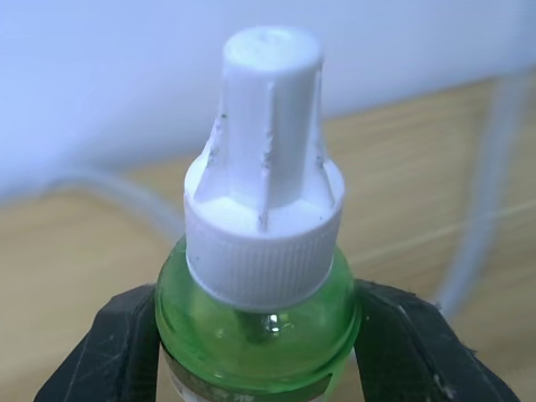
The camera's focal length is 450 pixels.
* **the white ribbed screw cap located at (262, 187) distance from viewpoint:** 61 mm.
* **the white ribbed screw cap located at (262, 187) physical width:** 22 mm.
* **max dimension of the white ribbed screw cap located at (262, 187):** 41 mm.
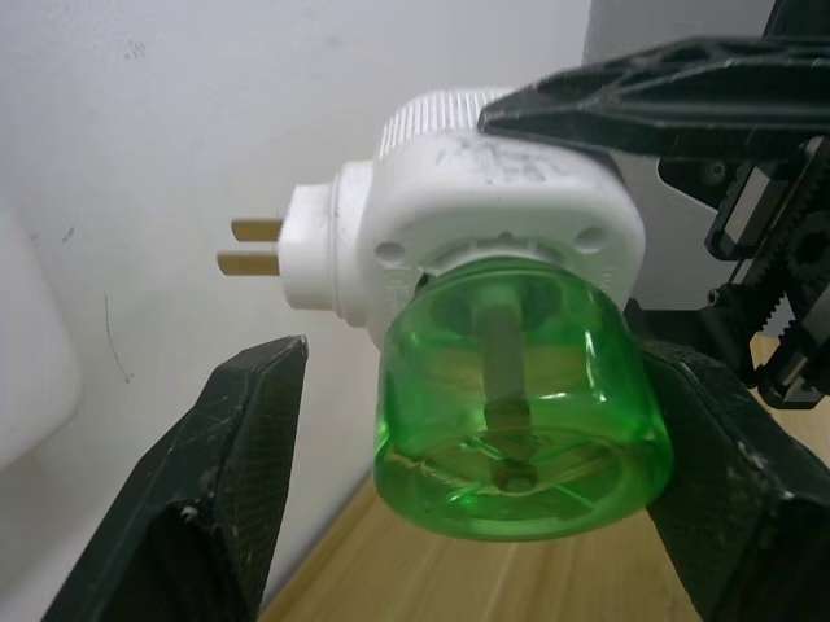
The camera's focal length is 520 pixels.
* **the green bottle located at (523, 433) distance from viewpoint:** 69 mm.
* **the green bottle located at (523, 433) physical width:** 40 mm.
